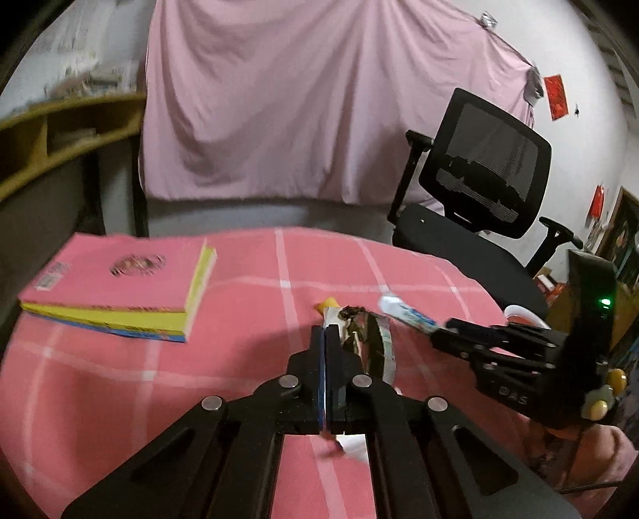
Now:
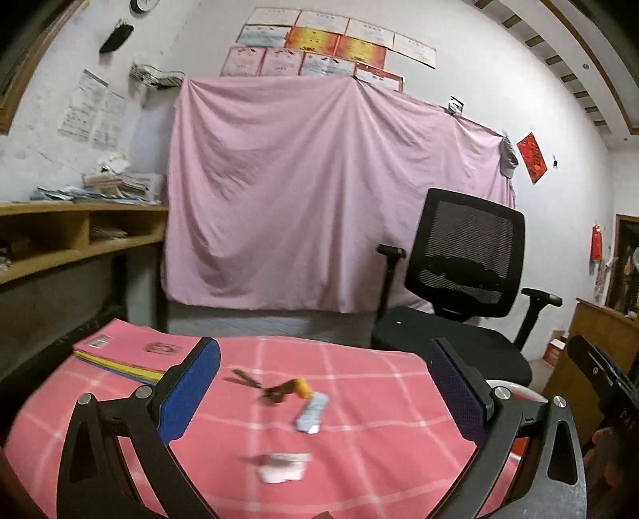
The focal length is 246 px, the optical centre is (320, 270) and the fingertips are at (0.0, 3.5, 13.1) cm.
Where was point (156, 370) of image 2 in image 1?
[130, 307]
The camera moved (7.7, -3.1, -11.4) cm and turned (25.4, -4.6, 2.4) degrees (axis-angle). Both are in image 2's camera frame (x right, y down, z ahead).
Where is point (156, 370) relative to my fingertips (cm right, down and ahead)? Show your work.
Same point in image 1: (130, 307)
Lens distortion: too large to triangulate
Estimated depth ≈ 24.1 cm
Right of the camera ≈ -20.9 cm
Down from the camera ≈ 12.8 cm
From the fingertips = (right, down, depth) − fingertips = (-20.9, 12.8, 24.1) − (0.0, 3.5, 13.1) = (-20.9, 9.3, 11.0) cm
Is that point where the fingertips would close? no
